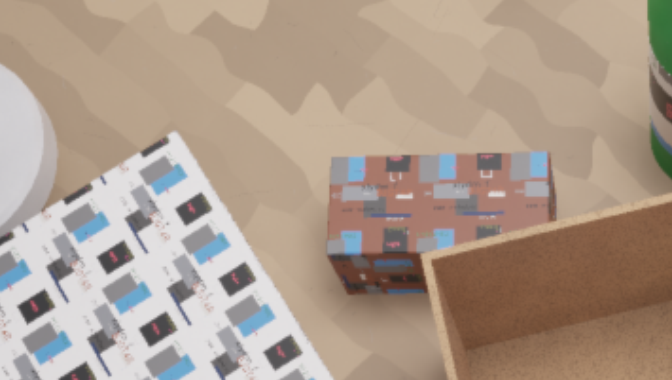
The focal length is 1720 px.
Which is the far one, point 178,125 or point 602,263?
point 178,125
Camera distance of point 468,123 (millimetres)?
1094
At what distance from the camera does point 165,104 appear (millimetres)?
1137
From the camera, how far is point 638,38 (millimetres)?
1096
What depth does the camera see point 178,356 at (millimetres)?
1009
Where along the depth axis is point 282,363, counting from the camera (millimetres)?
996
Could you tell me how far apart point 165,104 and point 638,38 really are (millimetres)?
312
